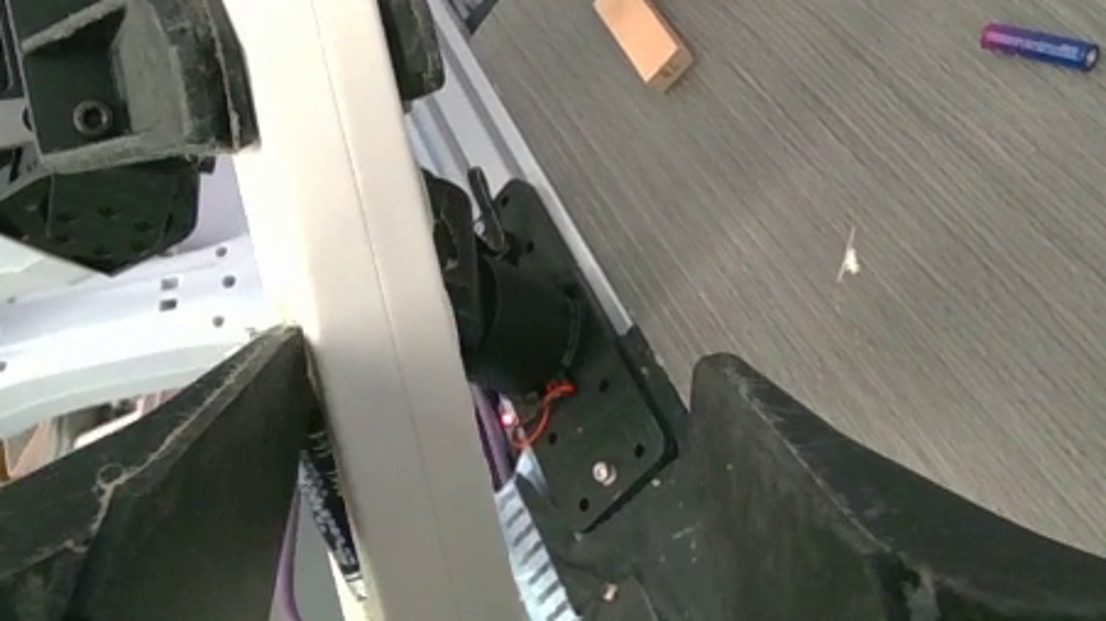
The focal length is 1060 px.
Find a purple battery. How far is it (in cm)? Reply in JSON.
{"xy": [1060, 50], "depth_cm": 38.6}
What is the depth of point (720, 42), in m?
0.525
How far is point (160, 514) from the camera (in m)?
0.089
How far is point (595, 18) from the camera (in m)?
0.601
